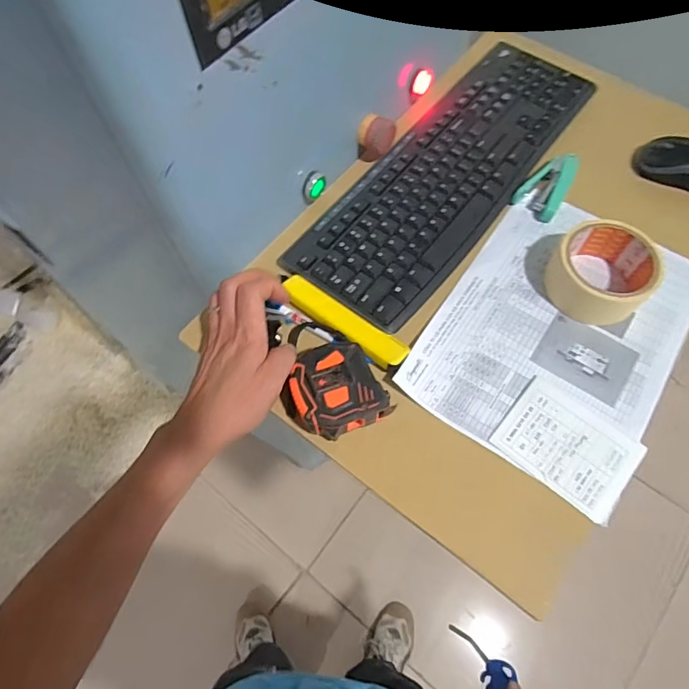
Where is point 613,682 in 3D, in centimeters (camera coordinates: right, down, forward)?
(70.3, 88.1, 126.4)

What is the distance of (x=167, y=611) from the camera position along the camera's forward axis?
4.225 feet

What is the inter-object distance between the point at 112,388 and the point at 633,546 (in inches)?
64.12

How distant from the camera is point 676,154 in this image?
53.9 centimetres

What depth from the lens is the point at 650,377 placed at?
1.458 ft

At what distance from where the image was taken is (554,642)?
1346 mm

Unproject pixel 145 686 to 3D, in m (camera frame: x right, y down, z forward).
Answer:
(-0.503, 0.865, 1.223)

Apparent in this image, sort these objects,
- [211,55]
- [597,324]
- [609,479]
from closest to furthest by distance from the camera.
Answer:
[211,55], [609,479], [597,324]

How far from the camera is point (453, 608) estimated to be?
1.27m

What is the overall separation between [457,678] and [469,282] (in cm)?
118.2

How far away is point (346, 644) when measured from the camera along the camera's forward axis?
4.150 ft

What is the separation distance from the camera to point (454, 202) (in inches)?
20.20

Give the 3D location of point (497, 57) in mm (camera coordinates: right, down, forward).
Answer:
(194, -366, 616)

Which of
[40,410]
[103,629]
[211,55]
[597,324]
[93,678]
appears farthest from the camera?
[40,410]

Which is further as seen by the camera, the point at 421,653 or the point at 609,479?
the point at 421,653

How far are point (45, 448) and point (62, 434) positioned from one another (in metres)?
0.06

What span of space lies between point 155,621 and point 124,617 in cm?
7.6

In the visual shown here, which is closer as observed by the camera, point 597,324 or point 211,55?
point 211,55

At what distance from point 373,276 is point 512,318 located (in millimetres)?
143

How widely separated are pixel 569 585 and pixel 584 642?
0.466 ft

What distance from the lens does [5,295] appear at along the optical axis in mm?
1687

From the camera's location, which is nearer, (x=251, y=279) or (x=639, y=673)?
(x=251, y=279)

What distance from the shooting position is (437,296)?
48.4 cm
